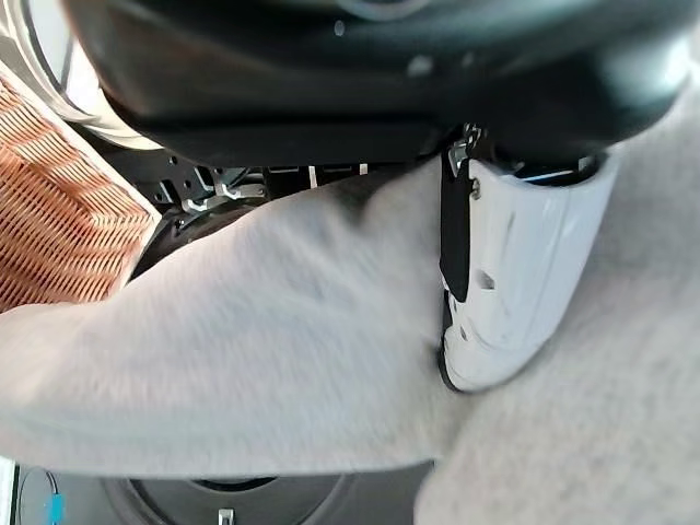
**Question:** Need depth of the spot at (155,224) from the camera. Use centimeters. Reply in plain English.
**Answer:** Roughly 43.6 centimeters.

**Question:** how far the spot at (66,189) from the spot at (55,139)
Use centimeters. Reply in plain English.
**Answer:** About 5.9 centimeters apart.

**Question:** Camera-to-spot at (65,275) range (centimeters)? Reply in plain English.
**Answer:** I'd estimate 40.2 centimeters.

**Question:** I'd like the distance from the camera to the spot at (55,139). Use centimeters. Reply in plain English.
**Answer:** The depth is 37.0 centimeters.

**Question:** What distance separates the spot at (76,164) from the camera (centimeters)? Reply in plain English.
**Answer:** It's 38.9 centimeters away.

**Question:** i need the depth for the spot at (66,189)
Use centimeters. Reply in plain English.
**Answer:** Close to 40.2 centimeters.

